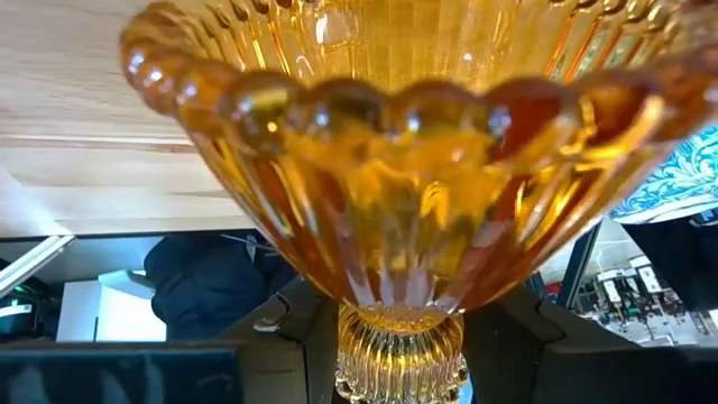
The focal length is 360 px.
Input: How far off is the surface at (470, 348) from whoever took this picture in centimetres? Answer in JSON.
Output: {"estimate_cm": 8.4}
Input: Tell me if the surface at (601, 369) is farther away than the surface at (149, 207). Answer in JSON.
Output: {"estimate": false}
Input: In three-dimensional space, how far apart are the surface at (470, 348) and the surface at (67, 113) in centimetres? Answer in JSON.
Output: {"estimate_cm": 35.6}
